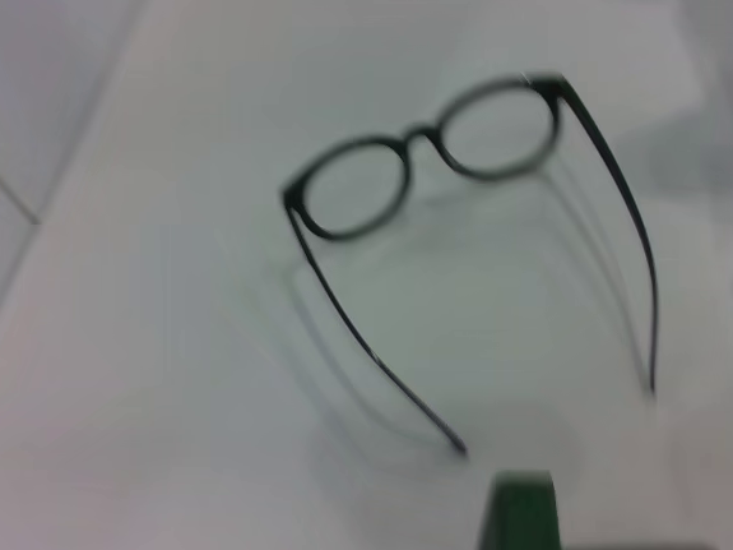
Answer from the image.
Input: how far behind the point at (557, 430), depth-wise, is the point at (683, 100)? I need it in centimeters.
Output: 8.7 centimeters.
Input: I want to know how far the point at (24, 314) is from the point at (557, 430). I need it in centimeters.
Output: 29.0 centimeters.
Input: camera to the point at (119, 3) longer than camera to the point at (352, 259)? Return a boolean.
Output: True
Input: Judging from the image, how far is the point at (352, 259) from the point at (68, 315)? I need it in centimeters.
Output: 15.8 centimeters.
